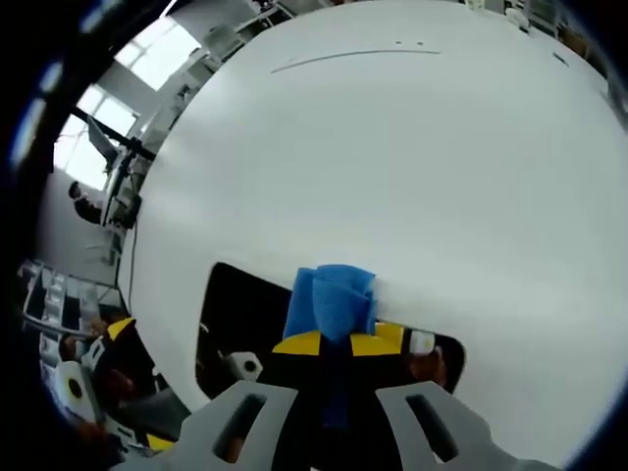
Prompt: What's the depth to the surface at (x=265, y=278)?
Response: 16.9 centimeters

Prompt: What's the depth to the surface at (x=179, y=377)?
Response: 18.8 centimeters

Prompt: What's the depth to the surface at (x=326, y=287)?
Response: 10.8 centimeters

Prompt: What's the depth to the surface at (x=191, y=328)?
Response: 19.4 centimeters

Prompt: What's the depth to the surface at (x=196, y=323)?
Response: 19.2 centimeters

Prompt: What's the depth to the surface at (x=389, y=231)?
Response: 14.1 centimeters

